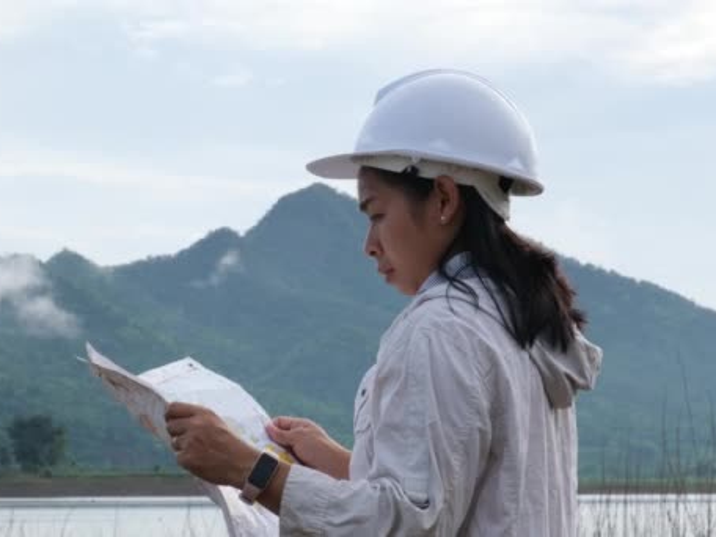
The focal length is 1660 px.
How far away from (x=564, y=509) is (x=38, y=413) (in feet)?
211

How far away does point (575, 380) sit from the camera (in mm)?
1999

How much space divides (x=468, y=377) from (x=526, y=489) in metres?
0.19

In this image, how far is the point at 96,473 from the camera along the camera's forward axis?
2262 inches

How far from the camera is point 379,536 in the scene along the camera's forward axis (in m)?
1.78

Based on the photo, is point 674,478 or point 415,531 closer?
point 415,531

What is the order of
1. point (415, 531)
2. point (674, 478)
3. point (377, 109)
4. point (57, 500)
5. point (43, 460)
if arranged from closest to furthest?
point (415, 531), point (377, 109), point (674, 478), point (57, 500), point (43, 460)

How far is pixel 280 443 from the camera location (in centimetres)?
233

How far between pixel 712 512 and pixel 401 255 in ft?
17.9

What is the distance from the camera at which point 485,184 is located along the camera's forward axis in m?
2.05

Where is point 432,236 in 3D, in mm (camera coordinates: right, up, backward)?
(91, 39, -2016)

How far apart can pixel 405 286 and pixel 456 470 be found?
1.06ft

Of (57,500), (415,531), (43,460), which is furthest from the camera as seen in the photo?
(43,460)

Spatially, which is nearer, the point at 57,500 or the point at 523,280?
the point at 523,280

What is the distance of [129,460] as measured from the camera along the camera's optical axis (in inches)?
2557

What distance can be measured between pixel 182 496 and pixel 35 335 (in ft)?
87.8

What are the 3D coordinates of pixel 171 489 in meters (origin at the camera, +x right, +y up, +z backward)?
(-6.13, -7.28, -54.91)

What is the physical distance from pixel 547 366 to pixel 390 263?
238 millimetres

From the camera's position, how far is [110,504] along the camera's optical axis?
144ft

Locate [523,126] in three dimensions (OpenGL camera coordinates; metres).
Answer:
(0.21, 0.18, -2.13)

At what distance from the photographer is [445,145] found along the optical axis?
203cm

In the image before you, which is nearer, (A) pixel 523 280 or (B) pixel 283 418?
(A) pixel 523 280

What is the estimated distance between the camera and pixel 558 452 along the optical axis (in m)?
2.00
